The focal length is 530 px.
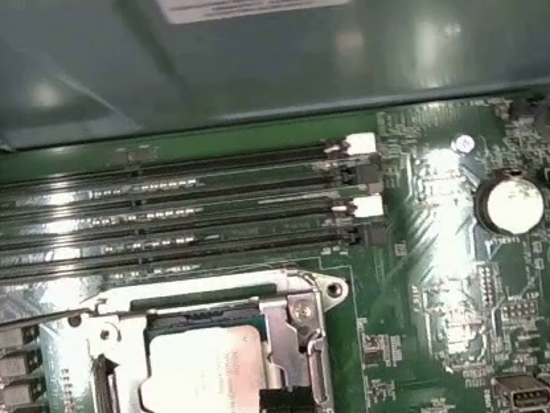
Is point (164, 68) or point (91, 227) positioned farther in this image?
point (91, 227)

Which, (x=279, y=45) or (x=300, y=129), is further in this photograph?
(x=300, y=129)

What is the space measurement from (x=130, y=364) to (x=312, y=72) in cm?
11.7

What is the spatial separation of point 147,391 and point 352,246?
0.289 ft

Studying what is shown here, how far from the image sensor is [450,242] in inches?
7.52

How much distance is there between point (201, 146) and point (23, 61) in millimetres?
91

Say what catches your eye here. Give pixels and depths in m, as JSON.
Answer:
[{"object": "board", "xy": [431, 281], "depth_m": 0.191}, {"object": "lowered cpu cover", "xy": [300, 342], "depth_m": 0.184}]

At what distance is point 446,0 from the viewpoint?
9.3 centimetres

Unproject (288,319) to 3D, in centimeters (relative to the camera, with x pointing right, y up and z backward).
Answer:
(0.5, -3.9, -18.3)

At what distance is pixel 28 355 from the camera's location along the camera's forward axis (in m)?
0.181

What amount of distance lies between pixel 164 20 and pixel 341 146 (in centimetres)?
10.2

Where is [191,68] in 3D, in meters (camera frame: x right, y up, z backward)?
(-0.019, 0.031, -0.117)

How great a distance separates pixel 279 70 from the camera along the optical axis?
0.419 feet

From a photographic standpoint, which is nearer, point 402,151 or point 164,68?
point 164,68

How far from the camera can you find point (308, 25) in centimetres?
9.7

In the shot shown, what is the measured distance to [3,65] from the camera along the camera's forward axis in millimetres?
99

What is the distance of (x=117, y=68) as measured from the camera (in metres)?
0.109

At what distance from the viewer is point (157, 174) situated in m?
0.186
